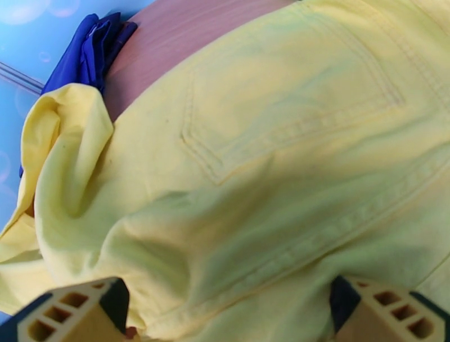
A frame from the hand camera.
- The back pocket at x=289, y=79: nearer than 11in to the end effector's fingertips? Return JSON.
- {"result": true}
